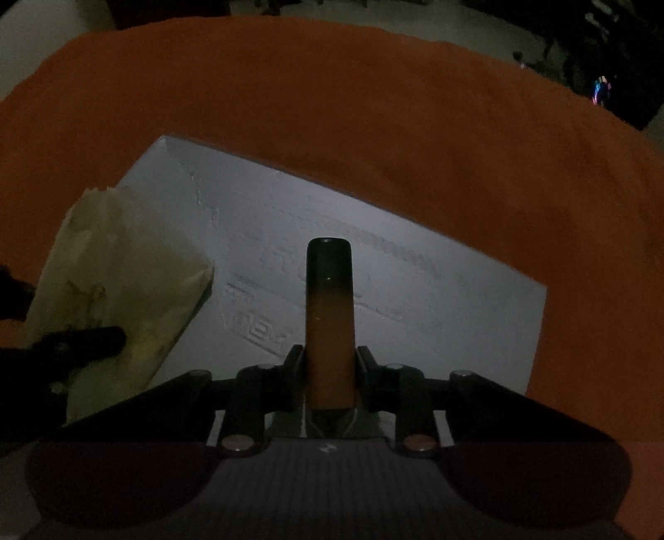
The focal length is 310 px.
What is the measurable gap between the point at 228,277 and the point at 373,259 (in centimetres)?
10.0

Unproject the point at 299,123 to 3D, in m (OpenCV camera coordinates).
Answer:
(-0.036, -0.178, 0.312)

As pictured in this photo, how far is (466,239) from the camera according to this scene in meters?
0.25

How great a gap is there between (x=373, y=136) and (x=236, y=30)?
16.75 inches

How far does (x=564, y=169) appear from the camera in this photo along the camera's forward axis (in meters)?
0.29

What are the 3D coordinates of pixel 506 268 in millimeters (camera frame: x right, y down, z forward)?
(129, -12, 208)

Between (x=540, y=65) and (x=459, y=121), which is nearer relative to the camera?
(x=459, y=121)

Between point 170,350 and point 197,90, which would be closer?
point 170,350

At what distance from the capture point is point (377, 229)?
220 mm

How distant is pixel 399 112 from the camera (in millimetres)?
317

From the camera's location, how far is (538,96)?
34.7 centimetres

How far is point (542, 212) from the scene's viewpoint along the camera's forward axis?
0.872 feet

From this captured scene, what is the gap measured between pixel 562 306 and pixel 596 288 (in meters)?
0.06

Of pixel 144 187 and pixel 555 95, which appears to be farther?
pixel 555 95

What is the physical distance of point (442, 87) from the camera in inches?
13.44

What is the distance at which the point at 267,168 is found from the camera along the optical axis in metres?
0.24

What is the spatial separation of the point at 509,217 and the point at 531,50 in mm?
2170

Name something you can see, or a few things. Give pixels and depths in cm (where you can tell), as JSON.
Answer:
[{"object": "board", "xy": [457, 312], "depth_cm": 19.7}, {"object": "wrapper", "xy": [120, 270]}]
